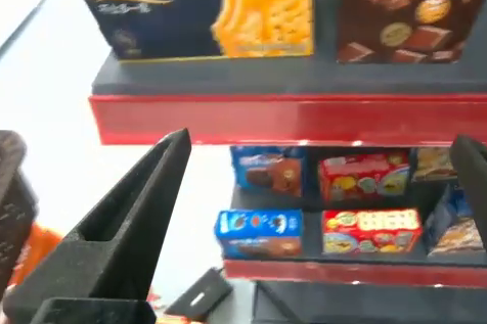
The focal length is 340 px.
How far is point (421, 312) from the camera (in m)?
0.870
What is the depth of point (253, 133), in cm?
26.8
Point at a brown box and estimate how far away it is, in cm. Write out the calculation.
Pixel: (411, 16)
Edges: (337, 18), (475, 18)
Span in the image = 475 - 337 = 138 px
Physical span ≈ 9.0 cm
Distance = focal length × physical span / span in the image = 340 × 9.0 / 138 = 22.2 cm
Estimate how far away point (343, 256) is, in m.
0.588
